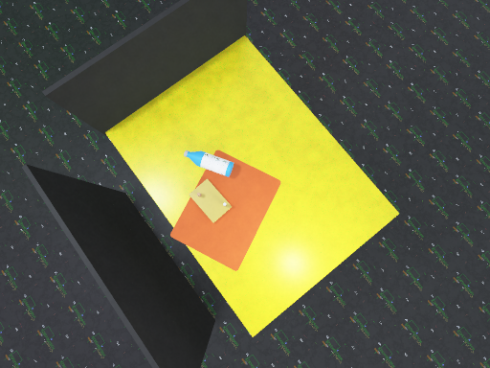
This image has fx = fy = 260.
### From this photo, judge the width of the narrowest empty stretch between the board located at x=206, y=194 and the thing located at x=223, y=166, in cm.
3.8 cm

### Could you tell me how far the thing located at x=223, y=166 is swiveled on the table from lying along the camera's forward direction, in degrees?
69 deg

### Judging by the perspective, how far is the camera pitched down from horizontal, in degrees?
81 deg

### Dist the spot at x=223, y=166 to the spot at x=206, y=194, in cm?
14.7 cm

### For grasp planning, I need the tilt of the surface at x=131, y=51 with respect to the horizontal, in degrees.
90 deg

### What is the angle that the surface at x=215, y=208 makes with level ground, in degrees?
0 deg

